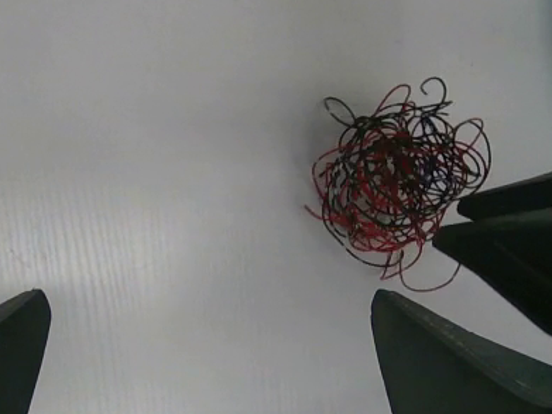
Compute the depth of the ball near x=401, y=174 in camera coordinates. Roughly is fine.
about 36 cm
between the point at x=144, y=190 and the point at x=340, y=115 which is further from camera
the point at x=340, y=115
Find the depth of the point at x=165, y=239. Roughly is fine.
about 29 cm
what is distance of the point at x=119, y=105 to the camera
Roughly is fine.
about 29 cm
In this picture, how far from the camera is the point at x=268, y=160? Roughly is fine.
about 34 cm
